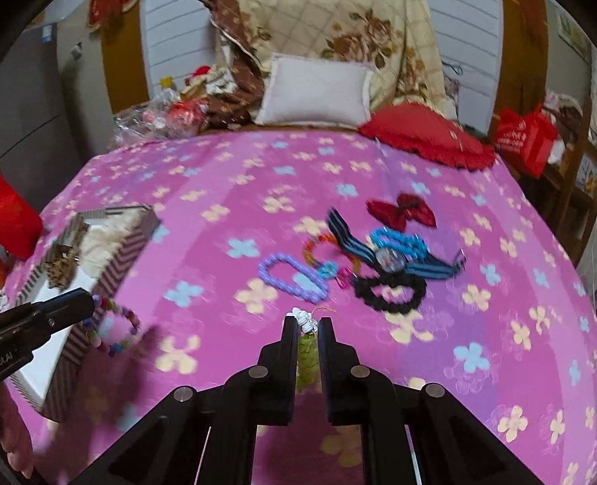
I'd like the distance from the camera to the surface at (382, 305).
The camera is 22.0 cm from the surface at (382, 305).
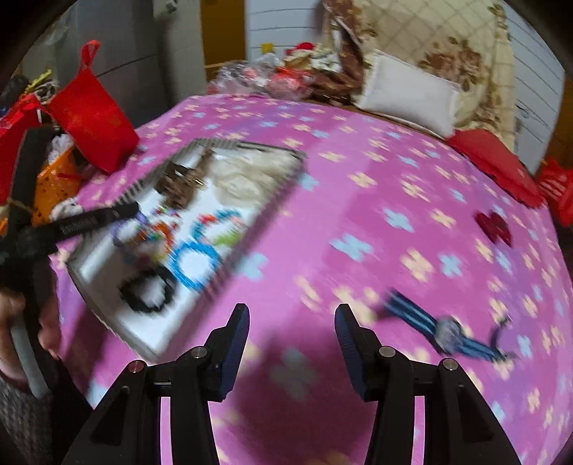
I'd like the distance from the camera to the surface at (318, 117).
The camera is 51.8 cm from the surface at (318, 117).
